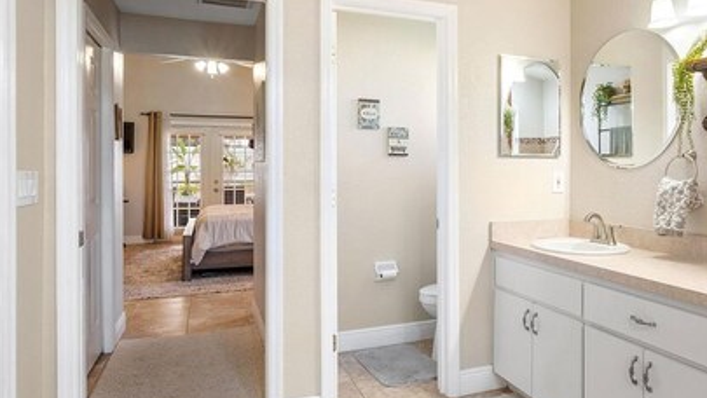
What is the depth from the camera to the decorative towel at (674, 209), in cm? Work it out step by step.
Edge pixels: (677, 179), (677, 235)
Physical size across the line of sight ≈ 25.3 cm
Size in pixels = 235 - 179 = 56 px
Focal length ≈ 490 px
Distance from the camera = focal length · physical size / size in pixels = 490 · 25.3 / 56 = 221.4 cm
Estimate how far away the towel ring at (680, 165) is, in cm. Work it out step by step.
Edge pixels: (664, 167), (698, 167)
Physical size across the line of sight ≈ 15.6 cm
Size in pixels = 698 - 664 = 34 px
Distance from the camera = focal length · physical size / size in pixels = 490 · 15.6 / 34 = 224.8 cm
